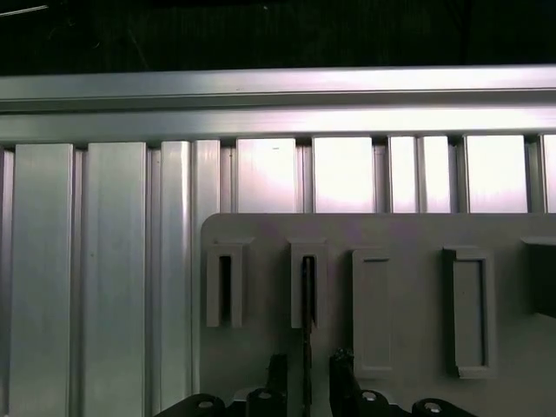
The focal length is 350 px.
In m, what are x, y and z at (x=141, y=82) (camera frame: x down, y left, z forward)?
(-0.069, 0.071, 0.180)

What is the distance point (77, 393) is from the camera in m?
0.17

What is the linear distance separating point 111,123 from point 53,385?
0.14 metres

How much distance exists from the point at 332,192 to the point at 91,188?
12.6 cm

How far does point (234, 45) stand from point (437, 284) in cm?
100.7

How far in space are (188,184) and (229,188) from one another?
2.2 cm

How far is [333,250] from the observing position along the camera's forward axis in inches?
6.65

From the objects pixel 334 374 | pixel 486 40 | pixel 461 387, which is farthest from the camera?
pixel 486 40

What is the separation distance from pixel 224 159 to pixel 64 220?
8.9 cm

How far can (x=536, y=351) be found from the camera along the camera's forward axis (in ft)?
0.55

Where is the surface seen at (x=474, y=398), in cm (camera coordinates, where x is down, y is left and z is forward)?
(9.1, -9.8, 16.8)

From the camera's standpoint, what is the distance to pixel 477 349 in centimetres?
15.8

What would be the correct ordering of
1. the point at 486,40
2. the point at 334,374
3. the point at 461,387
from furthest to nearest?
1. the point at 486,40
2. the point at 461,387
3. the point at 334,374

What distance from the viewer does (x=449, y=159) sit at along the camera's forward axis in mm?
179

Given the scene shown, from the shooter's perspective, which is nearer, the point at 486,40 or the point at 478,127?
the point at 478,127

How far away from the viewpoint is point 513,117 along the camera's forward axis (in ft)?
0.59

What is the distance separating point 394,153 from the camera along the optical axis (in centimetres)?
17.9

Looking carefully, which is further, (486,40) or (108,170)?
(486,40)

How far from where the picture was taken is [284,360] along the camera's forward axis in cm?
14.5

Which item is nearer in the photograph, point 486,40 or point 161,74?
point 161,74

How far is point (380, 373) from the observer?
0.518ft

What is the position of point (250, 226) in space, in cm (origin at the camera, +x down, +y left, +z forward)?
(0.6, 1.3, 17.1)

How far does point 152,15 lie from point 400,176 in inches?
43.15
